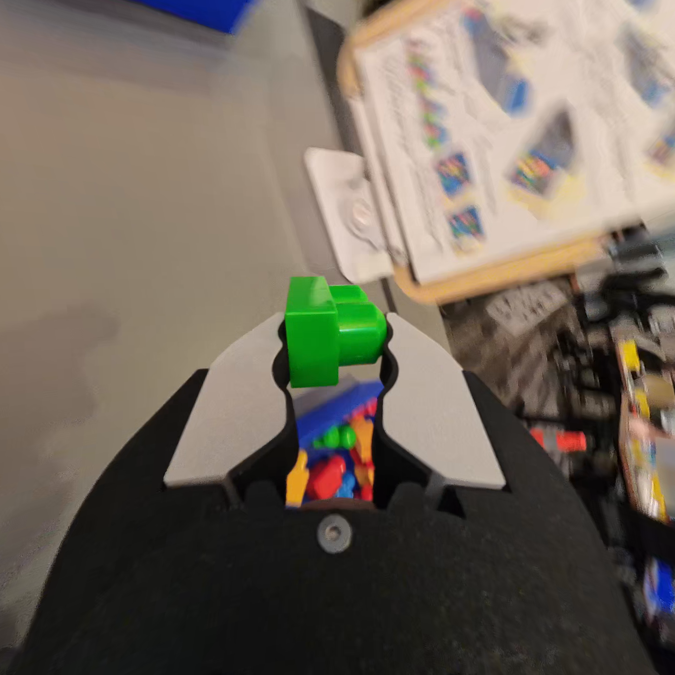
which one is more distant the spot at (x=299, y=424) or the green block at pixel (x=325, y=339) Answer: the spot at (x=299, y=424)
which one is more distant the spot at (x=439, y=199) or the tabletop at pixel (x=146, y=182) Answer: the spot at (x=439, y=199)
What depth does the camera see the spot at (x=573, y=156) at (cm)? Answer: ~30.5 cm
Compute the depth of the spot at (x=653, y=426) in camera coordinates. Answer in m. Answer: ~2.061 m
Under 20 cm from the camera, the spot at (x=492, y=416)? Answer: yep
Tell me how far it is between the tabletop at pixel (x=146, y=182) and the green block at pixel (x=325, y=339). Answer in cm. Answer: ~32.3 cm
